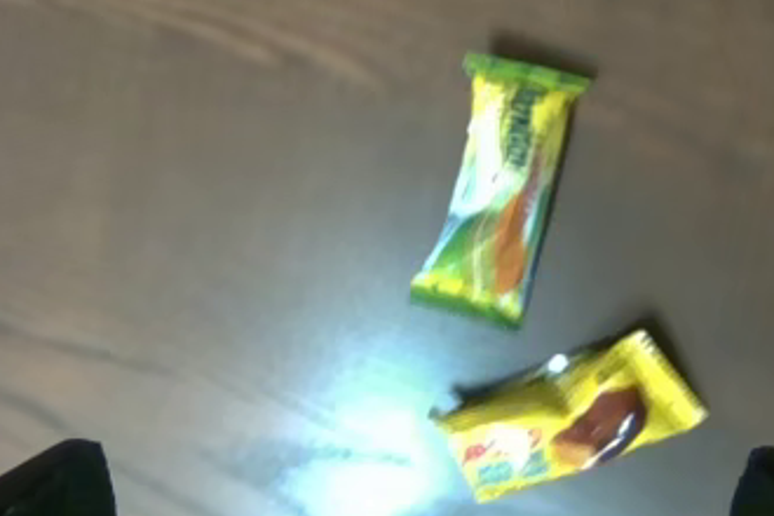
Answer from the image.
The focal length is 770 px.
How much approach distance remains between the fingertips and the green packet at x=474, y=273? 23.6 centimetres
Along the line the hand is pointing, how far ahead of the fingertips does the yellow Apollo packet at x=606, y=399 lie? 19.9 centimetres
Which way is the green packet at x=474, y=273 from the fingertips, left or right, and how far? right 2.7 centimetres
Does the yellow Apollo packet at x=606, y=399 appear on the left or right relative to the tool tip? right
